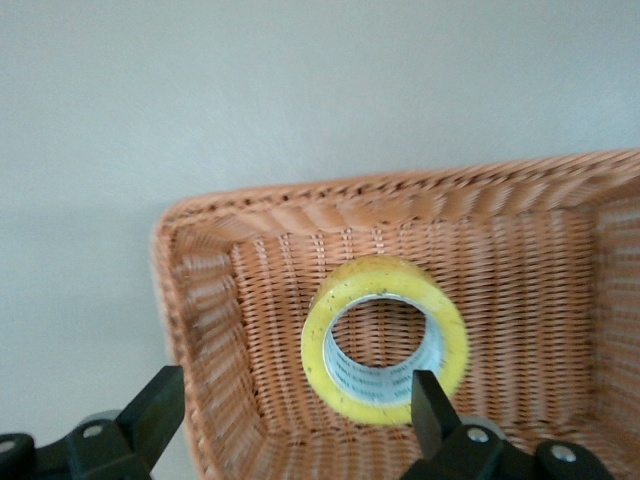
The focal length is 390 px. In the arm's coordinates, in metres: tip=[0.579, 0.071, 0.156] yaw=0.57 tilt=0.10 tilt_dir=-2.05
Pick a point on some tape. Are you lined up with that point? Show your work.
Tape: at (367, 394)
Spot straight below the gripper: (319, 319)
Error right in the picture ≈ 0.032 m
Error up in the picture ≈ -0.063 m
Picture right, in the arm's axes = (cos(yaw), sin(yaw)) = (cos(0.57), sin(0.57)) = (0.842, 0.540)
Picture up, in the arm's axes = (-sin(yaw), cos(yaw)) = (-0.540, 0.842)
Move = error right * picture right + error up * picture up = 0.032 * (0.842, 0.540) + (-0.063) * (-0.540, 0.842) = (0.061, -0.036) m
Goal = tip + move = (0.579, 0.071) + (0.061, -0.036) = (0.640, 0.035) m
Length of the move = sqrt(0.061^2 + (-0.036)^2) = 0.071 m
Lined up (within 0.02 m)? 0.071 >= 0.02, so no
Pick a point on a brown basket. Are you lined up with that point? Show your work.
Brown basket: at (530, 244)
Spot straight below the gripper: (319, 319)
Error right in the picture ≈ 0.156 m
Error up in the picture ≈ 0.040 m
Picture right, in the arm's axes = (cos(yaw), sin(yaw)) = (cos(0.57), sin(0.57)) = (0.842, 0.540)
Picture up, in the arm's axes = (-sin(yaw), cos(yaw)) = (-0.540, 0.842)
Move = error right * picture right + error up * picture up = 0.156 * (0.842, 0.540) + 0.040 * (-0.540, 0.842) = (0.110, 0.118) m
Goal = tip + move = (0.579, 0.071) + (0.110, 0.118) = (0.689, 0.189) m
Length of the move = sqrt(0.110^2 + 0.118^2) = 0.161 m
Lined up (within 0.02 m)? 0.161 >= 0.02, so no
